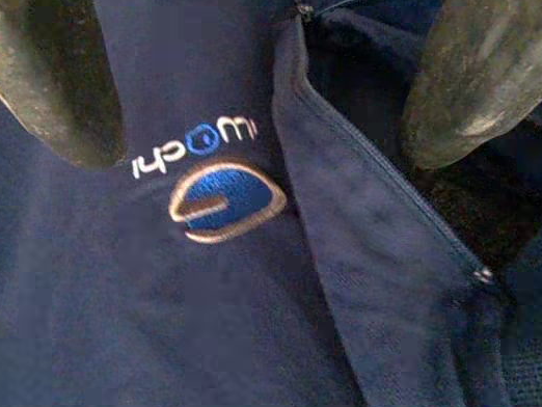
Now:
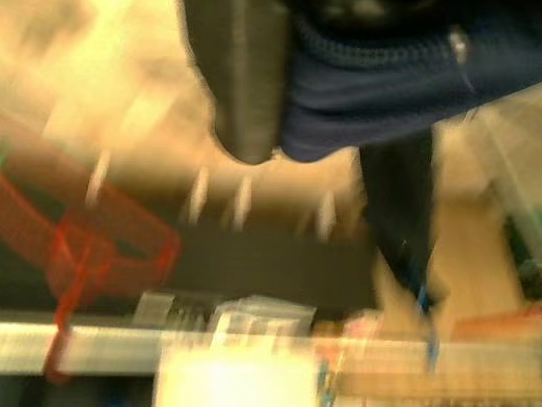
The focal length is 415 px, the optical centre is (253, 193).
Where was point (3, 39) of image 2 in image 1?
out of view
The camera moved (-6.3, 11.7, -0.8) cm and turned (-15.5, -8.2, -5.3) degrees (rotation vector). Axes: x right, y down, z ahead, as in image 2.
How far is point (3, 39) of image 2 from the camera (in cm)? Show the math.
Match in image 1: out of view, so can't triangulate
Estimated depth ~ 100.6 cm
